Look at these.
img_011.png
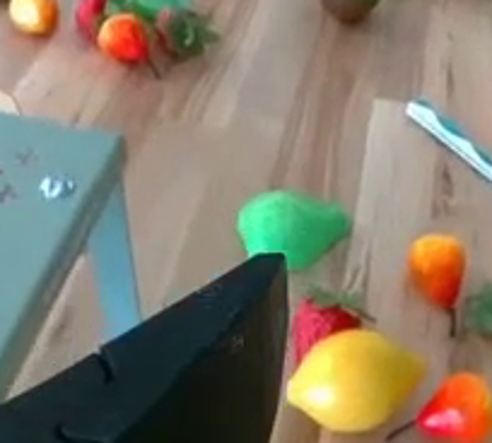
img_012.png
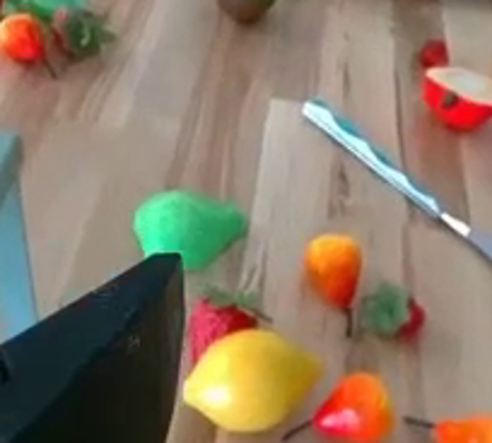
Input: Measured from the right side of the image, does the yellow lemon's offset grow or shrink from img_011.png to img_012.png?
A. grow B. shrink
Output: A.
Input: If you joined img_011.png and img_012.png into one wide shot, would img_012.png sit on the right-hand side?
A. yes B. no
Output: A.
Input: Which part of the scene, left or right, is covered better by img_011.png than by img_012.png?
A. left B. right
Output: A.
